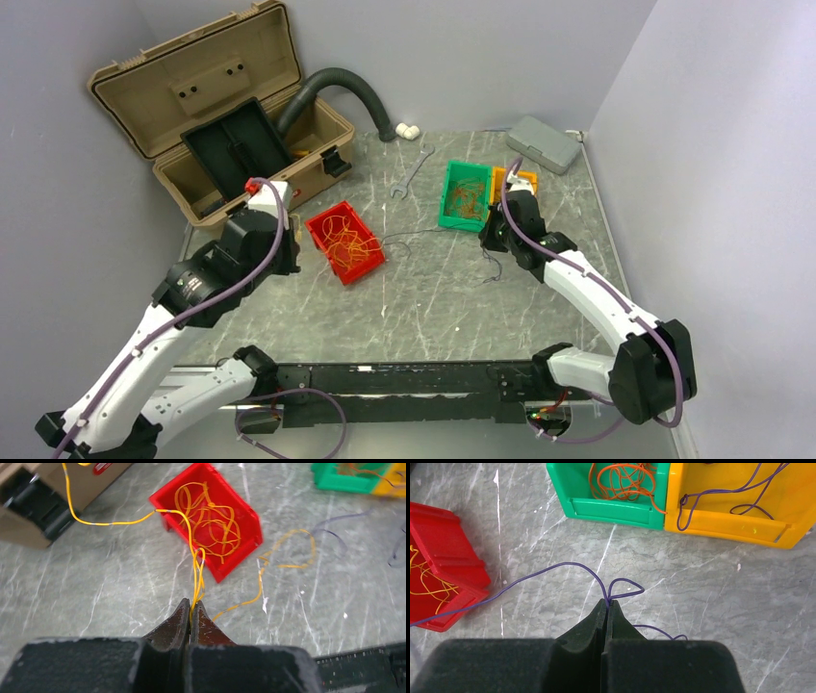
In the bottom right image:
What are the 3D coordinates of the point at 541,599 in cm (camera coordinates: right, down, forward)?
(-11.3, 3.3, 31.0)

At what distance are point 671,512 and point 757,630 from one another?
0.533 feet

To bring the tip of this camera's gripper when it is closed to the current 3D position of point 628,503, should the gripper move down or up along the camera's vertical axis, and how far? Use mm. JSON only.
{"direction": "up", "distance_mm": 95}

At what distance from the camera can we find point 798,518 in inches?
6.72

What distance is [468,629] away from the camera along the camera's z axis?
0.36 metres

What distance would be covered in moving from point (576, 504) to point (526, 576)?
0.474ft

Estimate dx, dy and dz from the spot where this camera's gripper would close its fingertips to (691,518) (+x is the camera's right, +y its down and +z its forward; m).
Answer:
(0.078, -0.075, 0.051)

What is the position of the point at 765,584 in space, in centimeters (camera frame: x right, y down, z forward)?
(16.3, 0.9, 22.4)

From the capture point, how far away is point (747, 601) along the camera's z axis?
23.1 centimetres

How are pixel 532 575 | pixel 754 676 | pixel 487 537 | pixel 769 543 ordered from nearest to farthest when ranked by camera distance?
1. pixel 769 543
2. pixel 754 676
3. pixel 532 575
4. pixel 487 537

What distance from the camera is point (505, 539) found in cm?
32.3

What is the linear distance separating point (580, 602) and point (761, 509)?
0.24m

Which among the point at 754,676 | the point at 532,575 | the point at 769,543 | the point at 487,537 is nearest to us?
the point at 769,543

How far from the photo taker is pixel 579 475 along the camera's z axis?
24.3cm

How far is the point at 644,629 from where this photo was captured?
0.27m

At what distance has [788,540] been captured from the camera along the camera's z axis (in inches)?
7.26

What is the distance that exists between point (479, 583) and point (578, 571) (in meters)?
0.16

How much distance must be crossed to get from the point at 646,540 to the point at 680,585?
70 mm

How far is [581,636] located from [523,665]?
4.9 centimetres

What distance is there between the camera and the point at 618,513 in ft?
0.75

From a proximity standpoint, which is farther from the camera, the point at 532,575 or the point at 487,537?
the point at 487,537

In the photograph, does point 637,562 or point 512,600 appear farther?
point 512,600

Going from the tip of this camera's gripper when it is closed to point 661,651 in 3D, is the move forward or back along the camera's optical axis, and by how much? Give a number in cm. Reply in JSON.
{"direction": "back", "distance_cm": 11.7}

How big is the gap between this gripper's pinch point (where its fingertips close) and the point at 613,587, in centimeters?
12.7

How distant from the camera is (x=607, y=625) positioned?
9.4 cm

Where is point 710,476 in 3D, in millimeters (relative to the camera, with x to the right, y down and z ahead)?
(105, -112, 230)

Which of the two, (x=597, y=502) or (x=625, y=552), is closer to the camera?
(x=597, y=502)
